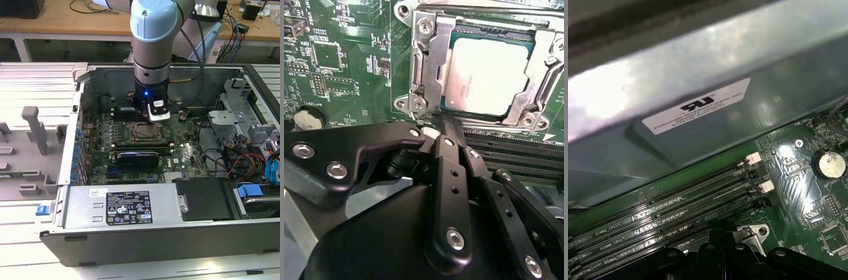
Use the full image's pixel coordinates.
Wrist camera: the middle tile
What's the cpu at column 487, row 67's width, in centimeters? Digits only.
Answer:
4.4
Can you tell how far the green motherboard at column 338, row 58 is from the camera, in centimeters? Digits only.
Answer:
13.9
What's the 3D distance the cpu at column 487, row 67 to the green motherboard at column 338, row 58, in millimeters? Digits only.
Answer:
88
